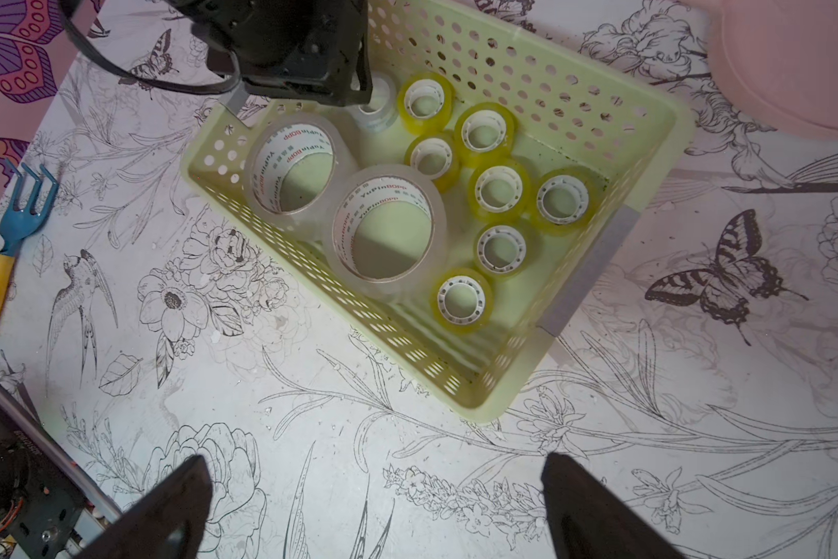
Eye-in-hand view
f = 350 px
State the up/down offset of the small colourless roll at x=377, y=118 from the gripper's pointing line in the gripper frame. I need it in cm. 6.8 centimetres up
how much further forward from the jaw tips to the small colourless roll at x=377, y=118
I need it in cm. 29.7 centimetres
